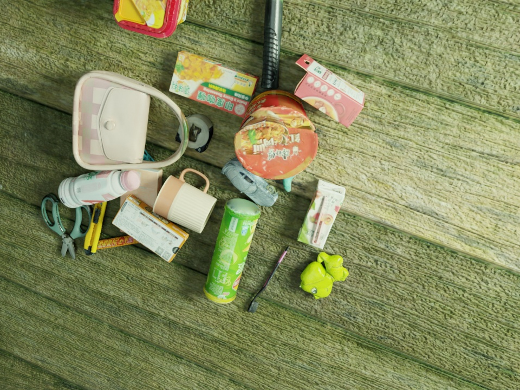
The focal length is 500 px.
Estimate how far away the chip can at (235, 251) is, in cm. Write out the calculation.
Edges: (246, 199), (215, 302)
Physical span parallel to the image plane ≈ 21.9 cm
Apparent span = √((246 − 215)² + (302 − 199)²) = 108 px
Depth = focal length × physical span ÷ apparent span = 500 × 21.9 ÷ 108 = 101.4 cm
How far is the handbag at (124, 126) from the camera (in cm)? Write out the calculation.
Edges: (71, 120), (186, 120)
Physical span parallel to the image plane ≈ 22.4 cm
Apparent span = 186 − 71 = 115 px
Depth = focal length × physical span ÷ apparent span = 500 × 22.4 ÷ 115 = 97.4 cm
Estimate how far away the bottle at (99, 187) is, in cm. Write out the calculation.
Edges: (58, 195), (140, 178)
Physical span parallel to the image plane ≈ 17.5 cm
Apparent span = √((140 − 58)² + (195 − 178)²) = 84 px
Depth = focal length × physical span ÷ apparent span = 500 × 17.5 ÷ 84 = 104.2 cm
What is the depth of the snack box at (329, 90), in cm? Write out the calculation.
Edges: (295, 63), (362, 108)
Physical span parallel to the image plane ≈ 13.4 cm
Apparent span = √((362 − 295)² + (108 − 63)²) = 81 px
Depth = focal length × physical span ÷ apparent span = 500 × 13.4 ÷ 81 = 82.7 cm
